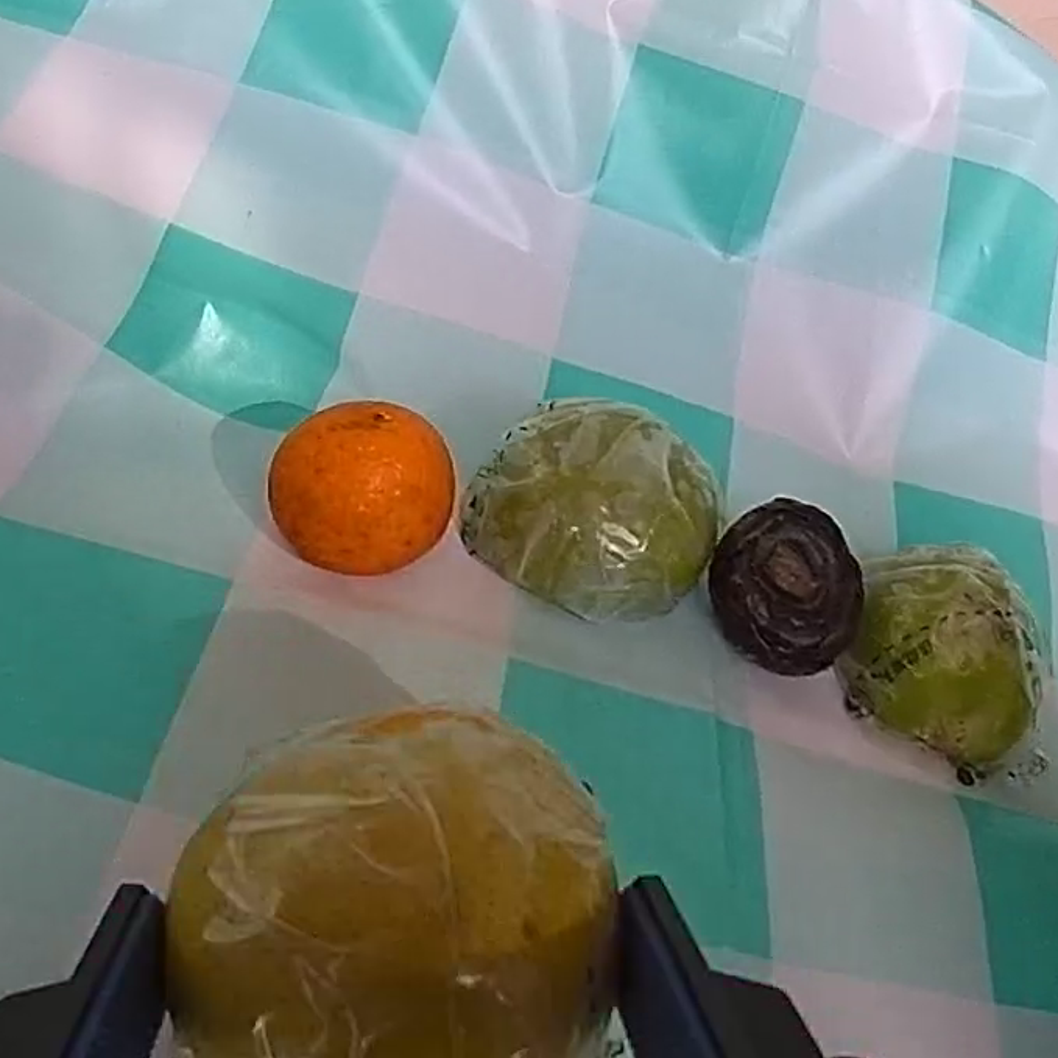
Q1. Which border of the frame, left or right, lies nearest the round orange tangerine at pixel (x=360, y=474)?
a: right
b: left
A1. b

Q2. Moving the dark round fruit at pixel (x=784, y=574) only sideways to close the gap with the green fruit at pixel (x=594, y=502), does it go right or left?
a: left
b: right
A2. a

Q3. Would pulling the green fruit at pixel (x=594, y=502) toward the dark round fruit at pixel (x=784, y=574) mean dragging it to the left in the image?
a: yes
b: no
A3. b

